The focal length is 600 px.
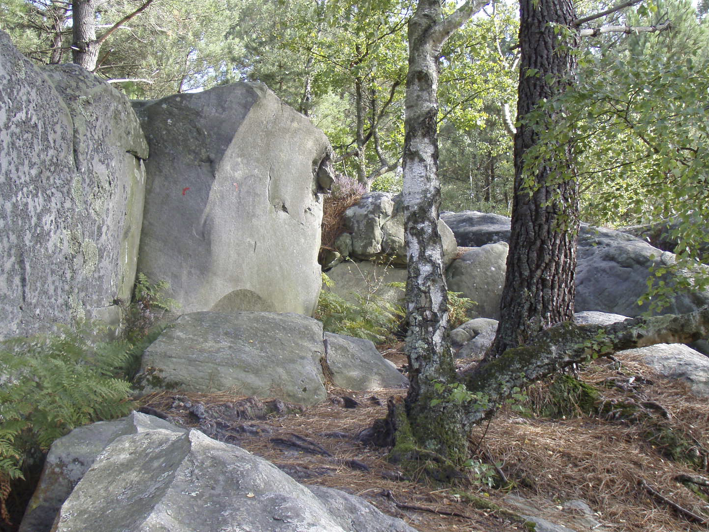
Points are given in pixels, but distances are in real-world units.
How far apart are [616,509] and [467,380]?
1134mm

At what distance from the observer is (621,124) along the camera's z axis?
120 inches

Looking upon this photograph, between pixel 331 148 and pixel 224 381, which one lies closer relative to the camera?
pixel 224 381

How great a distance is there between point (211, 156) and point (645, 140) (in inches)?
187

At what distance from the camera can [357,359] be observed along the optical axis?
589 centimetres

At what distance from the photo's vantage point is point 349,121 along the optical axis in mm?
21618

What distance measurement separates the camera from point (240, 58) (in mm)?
18213

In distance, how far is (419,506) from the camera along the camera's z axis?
2952 mm

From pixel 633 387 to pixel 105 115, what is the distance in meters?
4.98

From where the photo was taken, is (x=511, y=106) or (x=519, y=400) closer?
(x=519, y=400)

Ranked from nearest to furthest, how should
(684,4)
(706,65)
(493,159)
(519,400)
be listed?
(706,65) → (519,400) → (684,4) → (493,159)

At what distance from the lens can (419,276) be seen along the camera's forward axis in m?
3.71

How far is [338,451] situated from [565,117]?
7.86 feet

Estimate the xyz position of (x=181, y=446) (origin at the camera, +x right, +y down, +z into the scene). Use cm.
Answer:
(-65, 68, 228)

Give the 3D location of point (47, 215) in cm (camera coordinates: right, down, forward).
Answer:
(-211, -35, 420)

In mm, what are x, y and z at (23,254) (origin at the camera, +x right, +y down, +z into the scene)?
(-2111, -74, 3899)

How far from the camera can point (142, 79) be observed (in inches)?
488

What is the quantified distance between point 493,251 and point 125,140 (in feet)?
20.0

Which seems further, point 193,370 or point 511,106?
point 511,106

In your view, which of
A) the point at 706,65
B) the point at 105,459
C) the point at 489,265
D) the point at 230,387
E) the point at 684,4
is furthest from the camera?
the point at 489,265

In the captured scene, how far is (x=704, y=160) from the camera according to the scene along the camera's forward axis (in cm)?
265

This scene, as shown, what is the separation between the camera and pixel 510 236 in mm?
4936

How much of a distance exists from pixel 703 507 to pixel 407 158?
2.82 metres
